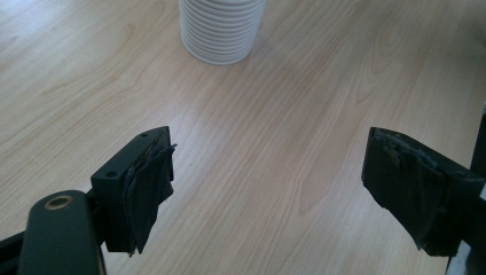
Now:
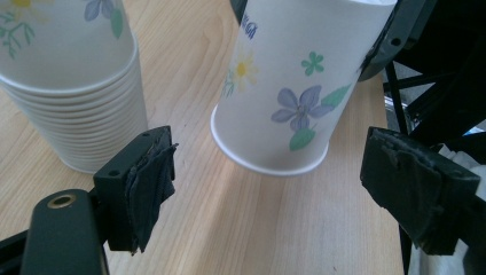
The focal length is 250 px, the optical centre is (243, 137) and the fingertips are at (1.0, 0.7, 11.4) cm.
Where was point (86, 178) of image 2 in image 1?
[201, 64]
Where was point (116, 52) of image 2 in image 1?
out of view
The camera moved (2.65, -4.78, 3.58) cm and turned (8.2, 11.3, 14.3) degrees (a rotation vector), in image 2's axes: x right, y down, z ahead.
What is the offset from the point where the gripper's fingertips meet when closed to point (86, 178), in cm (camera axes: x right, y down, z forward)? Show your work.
Same point in image 1: (201, 64)
Lens distortion: small
Corrected for the turn = (201, 64) rotated by (-8.2, -11.3, -14.3) degrees = (137, 117)
Disparity in y = 117 − 178 = -61 px
Pixels from centre = 117 − 137 = -20 px
Depth = (focal length × move down − pixels from centre × move ahead) / disparity = (250 × (-4.78) − (-20) × 3.58) / (-61) = (-1195 − (-71.6)) / (-61) = -1123.4 / (-61) = 18.4 cm
Right of the camera = (x − centre x) × depth / focal length = (86 − 243) × 18.4 / 250 = -11.6 cm
Down from the camera = (y − centre y) × depth / focal length = (178 − 137) × 18.4 / 250 = 3.0 cm
From the fingertips = (right, down, depth) − fingertips = (-11.6, 3.0, 18.4) − (1.0, 0.7, 11.4) = (-12.6, 2.3, 7.0) cm
Between the fingers? no
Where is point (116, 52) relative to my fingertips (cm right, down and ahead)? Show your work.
Same point in image 1: out of view, so can't triangulate
Depth ≈ 12.7 cm
Right of the camera = (x − centre x) × depth / focal length = (116 − 243) × 12.7 / 250 = -6.5 cm
Down from the camera = (y − centre y) × depth / focal length = (52 − 137) × 12.7 / 250 = -4.3 cm
From the fingertips = (right, down, depth) − fingertips = (-6.5, -4.3, 12.7) − (1.0, 0.7, 11.4) = (-7.5, -5.0, 1.3) cm
Between the fingers? no
